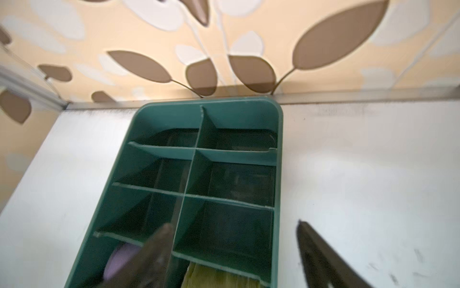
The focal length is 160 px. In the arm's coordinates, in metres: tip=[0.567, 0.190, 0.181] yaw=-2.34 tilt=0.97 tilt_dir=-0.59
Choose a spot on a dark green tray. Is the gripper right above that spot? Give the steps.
Dark green tray: pixel (278, 174)
Spot straight below the gripper: (262, 231)
Error right in the picture ≈ 0.031 m
Error up in the picture ≈ 0.051 m
Picture right, in the arm's axes = (cos(yaw), sin(yaw)) = (cos(-2.34), sin(-2.34)) = (-0.696, -0.718)
Picture up, in the arm's axes = (-sin(yaw), cos(yaw)) = (0.718, -0.696)
Move = error right × picture right + error up × picture up = 0.031 × (-0.696, -0.718) + 0.051 × (0.718, -0.696) = (0.015, -0.058) m
Goal = tip + move = (0.567, 0.190) + (0.015, -0.058) = (0.582, 0.132) m
Distance to move = √(0.015² + (-0.058)²) = 0.060 m
Lined up (within 0.02 m)? 0.060 ≥ 0.02, so no
